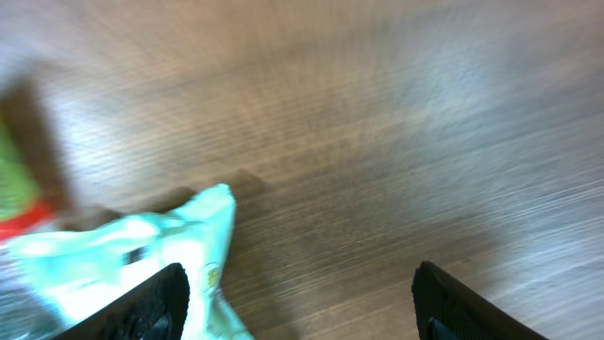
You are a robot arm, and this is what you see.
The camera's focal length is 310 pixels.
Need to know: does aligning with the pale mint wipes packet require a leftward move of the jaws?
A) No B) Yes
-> B
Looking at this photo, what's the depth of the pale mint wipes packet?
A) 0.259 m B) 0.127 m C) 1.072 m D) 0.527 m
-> B
